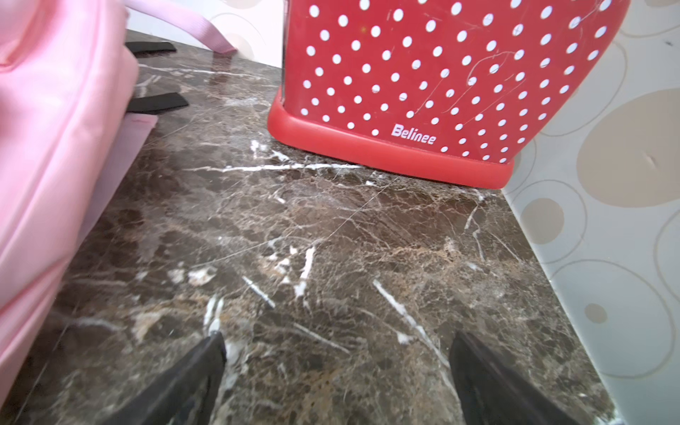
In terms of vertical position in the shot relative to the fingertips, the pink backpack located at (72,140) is further up.
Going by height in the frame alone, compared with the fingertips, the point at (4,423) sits lower.
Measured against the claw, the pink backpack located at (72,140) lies left.
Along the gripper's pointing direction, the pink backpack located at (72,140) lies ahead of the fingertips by 6.3 cm.
